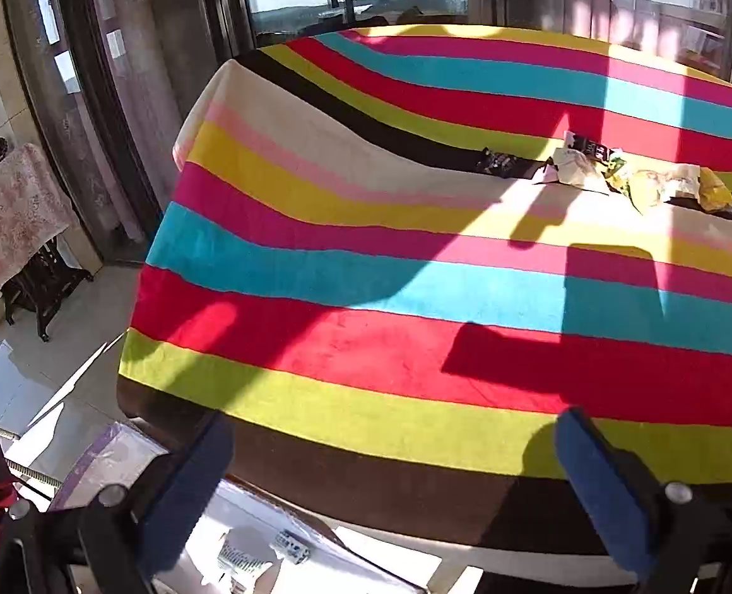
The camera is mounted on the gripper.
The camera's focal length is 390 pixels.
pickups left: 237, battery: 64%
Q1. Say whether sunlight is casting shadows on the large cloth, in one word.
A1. Yes

Q2. which is nearer, pixel [316, 181] or the striped cloth located at [371, 355]
A2. striped cloth located at [371, 355]

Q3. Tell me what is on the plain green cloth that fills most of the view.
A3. The cloth filling most of the view isn't plain green but multicoloured, and some crumpled wrappers or packets are on it.

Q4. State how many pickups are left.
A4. There are 237 pickups left.

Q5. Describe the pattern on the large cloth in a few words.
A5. wide multicoloured stripes

Q6. How far is pixel [315, 229] located from pixel [332, 562]? In mm, please. Number only.
A6. 323

